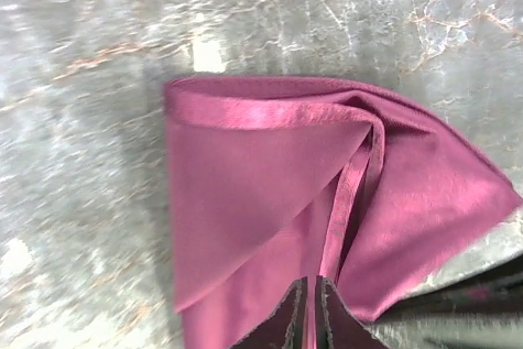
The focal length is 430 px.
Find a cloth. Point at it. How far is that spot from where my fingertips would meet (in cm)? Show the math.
Where the fingertips would meet: at (310, 289), depth ≈ 14.9 cm
Cloth: at (327, 177), depth ≈ 16.6 cm
Forward = object depth − fingertip depth = 16.6 − 14.9 = 1.7 cm
Right of the fingertips ≈ 0.6 cm
Down from the fingertips ≈ -4.1 cm
Distance = √(forward² + right² + down²) = √(1.7² + 0.6² + (-4.1)²) = 4.5 cm
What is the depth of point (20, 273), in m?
0.145
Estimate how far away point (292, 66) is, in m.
0.156
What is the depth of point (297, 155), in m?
0.162
